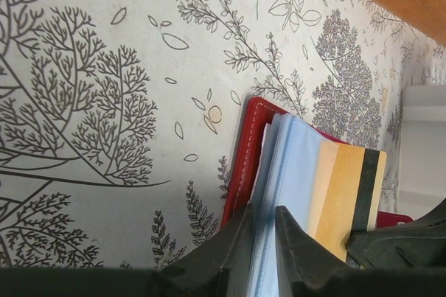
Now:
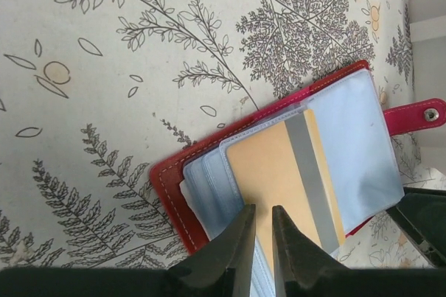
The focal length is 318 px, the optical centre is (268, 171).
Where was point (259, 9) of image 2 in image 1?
[326, 83]
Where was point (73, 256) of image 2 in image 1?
hidden
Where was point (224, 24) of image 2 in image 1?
[306, 91]
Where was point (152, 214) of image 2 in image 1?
hidden
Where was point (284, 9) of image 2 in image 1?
[338, 84]
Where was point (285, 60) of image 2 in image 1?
[334, 122]
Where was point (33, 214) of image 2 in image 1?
[179, 224]
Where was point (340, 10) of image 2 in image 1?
[367, 89]
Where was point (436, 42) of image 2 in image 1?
[421, 121]
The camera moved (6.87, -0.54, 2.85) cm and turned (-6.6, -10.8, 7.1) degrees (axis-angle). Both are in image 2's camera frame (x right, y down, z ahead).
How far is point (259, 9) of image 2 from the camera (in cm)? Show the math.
Same point in image 1: (326, 83)
Lens distortion: small
Without the rotation = (326, 83) rotated by (6.6, 10.8, -7.1) degrees = (380, 25)
Disparity in x = 380 - 259 = 121 px
Pixels from centre = 380 - 268 = 112 px
Depth = (focal length * move right - pixels from centre * move ahead) / disparity = (318 * 6.87 - 112 * 2.85) / 121 = (2184.66 - 319.2) / 121 = 1865.46 / 121 = 15.4 cm
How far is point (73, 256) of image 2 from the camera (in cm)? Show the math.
Same point in image 1: hidden, so can't triangulate
Depth ~ 11.3 cm
